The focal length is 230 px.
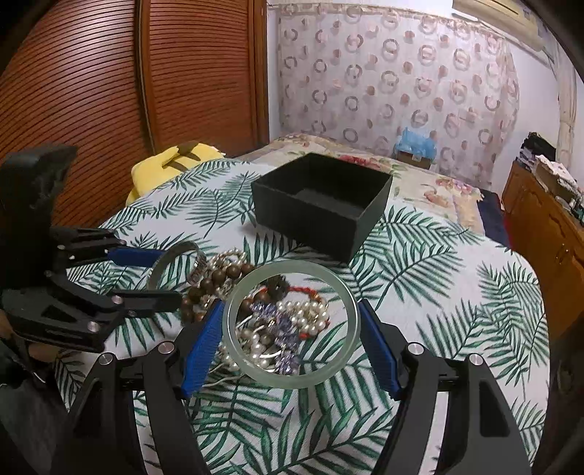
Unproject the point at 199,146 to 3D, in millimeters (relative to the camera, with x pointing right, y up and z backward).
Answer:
(-329, 360, -705)

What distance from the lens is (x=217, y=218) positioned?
11.49 inches

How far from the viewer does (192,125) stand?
2.883 feet

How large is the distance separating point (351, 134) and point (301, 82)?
724 millimetres

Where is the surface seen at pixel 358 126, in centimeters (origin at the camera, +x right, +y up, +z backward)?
(62.7, 111.6, -182.6)

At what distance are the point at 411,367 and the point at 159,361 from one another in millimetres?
91

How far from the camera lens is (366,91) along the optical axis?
5.148ft

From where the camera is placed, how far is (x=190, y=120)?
0.855 metres

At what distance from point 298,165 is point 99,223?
0.857m

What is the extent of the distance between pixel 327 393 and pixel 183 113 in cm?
110.1

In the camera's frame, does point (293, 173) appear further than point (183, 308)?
Yes

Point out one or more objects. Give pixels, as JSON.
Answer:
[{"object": "wooden sliding door", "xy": [91, 91]}, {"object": "pale green jade bangle", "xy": [233, 292]}]

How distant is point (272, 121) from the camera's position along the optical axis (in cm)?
215.3

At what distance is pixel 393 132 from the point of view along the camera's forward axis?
1697 mm

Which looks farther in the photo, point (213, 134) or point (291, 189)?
point (213, 134)

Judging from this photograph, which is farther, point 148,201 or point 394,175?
point 394,175

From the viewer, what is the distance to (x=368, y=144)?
1.887 metres

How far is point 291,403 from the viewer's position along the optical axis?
12.9cm
